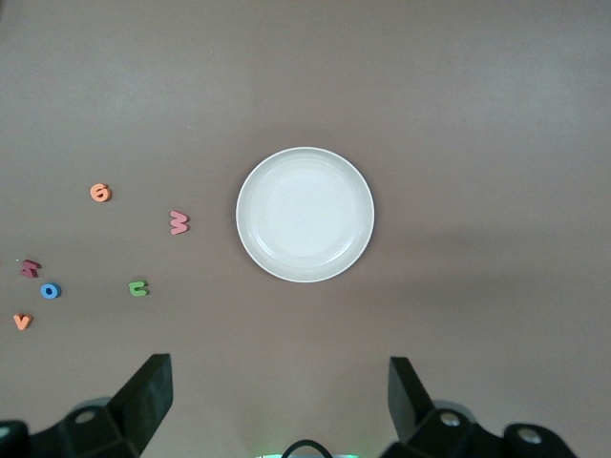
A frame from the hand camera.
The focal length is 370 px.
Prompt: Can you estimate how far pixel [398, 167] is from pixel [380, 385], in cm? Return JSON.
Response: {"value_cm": 36.4}

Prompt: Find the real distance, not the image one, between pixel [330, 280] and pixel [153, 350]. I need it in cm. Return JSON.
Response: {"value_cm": 31.6}

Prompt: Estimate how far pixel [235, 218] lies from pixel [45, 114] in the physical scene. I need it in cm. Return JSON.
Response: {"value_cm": 30.7}

